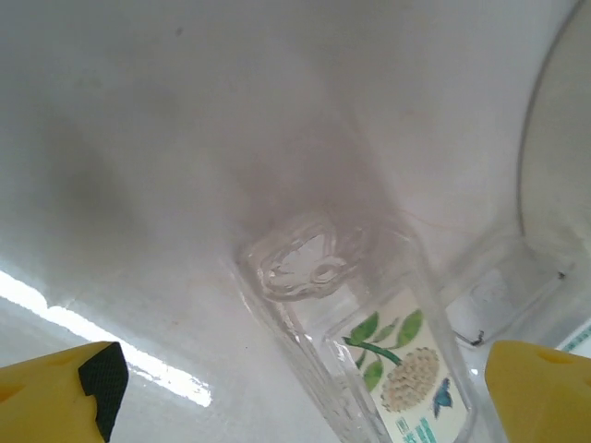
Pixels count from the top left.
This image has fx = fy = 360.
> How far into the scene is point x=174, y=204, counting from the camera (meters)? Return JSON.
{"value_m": 0.13}
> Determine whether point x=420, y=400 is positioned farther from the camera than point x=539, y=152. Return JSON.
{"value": false}
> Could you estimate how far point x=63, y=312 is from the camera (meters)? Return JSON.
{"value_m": 0.12}
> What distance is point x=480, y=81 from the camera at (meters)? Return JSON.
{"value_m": 0.17}
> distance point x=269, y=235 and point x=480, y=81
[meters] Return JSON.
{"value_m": 0.13}
